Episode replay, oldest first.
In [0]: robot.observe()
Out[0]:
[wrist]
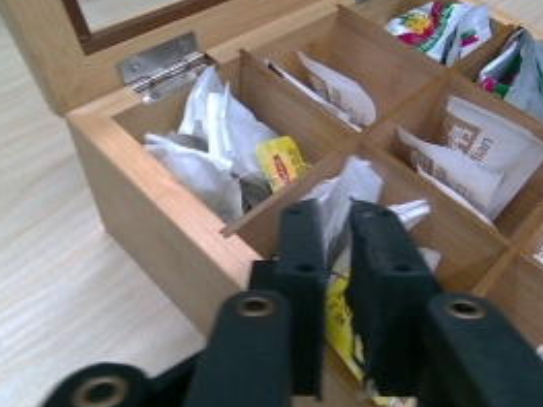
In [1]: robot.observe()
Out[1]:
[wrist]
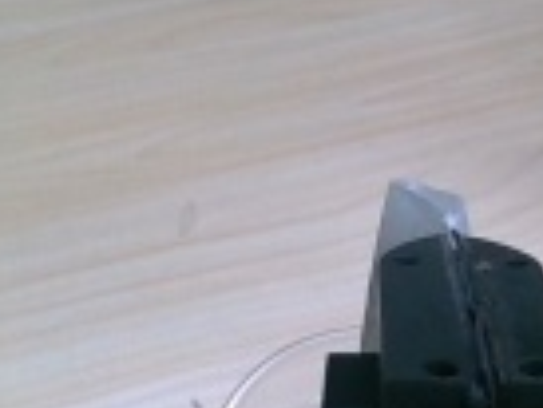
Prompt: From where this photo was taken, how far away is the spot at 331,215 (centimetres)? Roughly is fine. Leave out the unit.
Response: 34

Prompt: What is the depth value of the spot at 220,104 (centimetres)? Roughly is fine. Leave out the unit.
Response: 39

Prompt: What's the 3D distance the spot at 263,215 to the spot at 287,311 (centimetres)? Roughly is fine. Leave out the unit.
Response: 5

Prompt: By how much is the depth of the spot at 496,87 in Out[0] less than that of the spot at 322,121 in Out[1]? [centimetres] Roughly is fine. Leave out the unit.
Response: 17

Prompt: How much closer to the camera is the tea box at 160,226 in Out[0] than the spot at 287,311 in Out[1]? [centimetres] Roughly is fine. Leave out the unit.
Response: 15

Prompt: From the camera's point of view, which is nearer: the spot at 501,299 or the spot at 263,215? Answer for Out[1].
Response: spot at 501,299

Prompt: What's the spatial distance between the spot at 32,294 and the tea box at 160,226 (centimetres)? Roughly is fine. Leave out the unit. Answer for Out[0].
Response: 9

